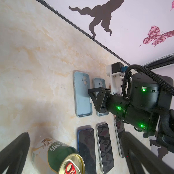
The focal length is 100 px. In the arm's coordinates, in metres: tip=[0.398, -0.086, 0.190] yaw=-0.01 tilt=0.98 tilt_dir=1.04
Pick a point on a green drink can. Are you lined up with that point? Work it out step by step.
Green drink can: pixel (54, 152)
Going straight down, the gripper lands at: (28, 128)
Gap right in the picture ~ 0.026 m
Gap up in the picture ~ -0.033 m
Picture right, in the arm's axes = (cos(yaw), sin(yaw)) = (cos(-0.01), sin(-0.01)) = (1.000, -0.010)
Picture up, in the arm's axes = (-sin(yaw), cos(yaw)) = (0.010, 1.000)
Move = gap right * picture right + gap up * picture up = 0.026 * (1.000, -0.010) + (-0.033) * (0.010, 1.000) = (0.026, -0.033) m
Goal = tip + move = (0.398, -0.086) + (0.026, -0.033) = (0.424, -0.119) m
Length of the move = sqrt(0.026**2 + (-0.033)**2) = 0.042 m
Lined up (within 0.02 m)? 0.042 >= 0.02, so no
